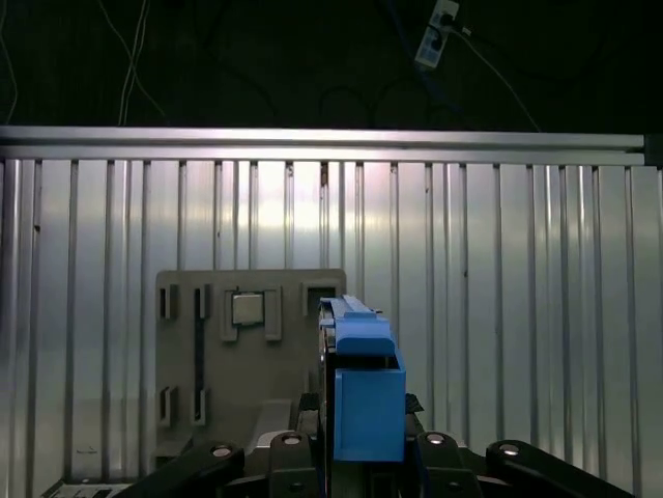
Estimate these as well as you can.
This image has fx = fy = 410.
[request] What is the true 3D distance from the spot at x=550, y=147 to the spot at x=305, y=68, in m? Tell me briefly.
[reply] 1.003m
[request] So how far away from us is the spot at x=26, y=136 in this picture, in m? Tell me briefly.
[reply] 0.453m, roughly.
[request] For the spot at x=340, y=333 and the spot at x=130, y=255, whose distance to the camera is larger? Tell me briefly.
[reply] The spot at x=130, y=255 is the farther one.
[request] What's farther from the viewpoint: the spot at x=18, y=43 or the spot at x=550, y=147? Tell me briefly.
[reply] The spot at x=18, y=43 is the more distant one.
[request] does the spot at x=305, y=68 sit further than 0.76m away from the lens
[reply] Yep
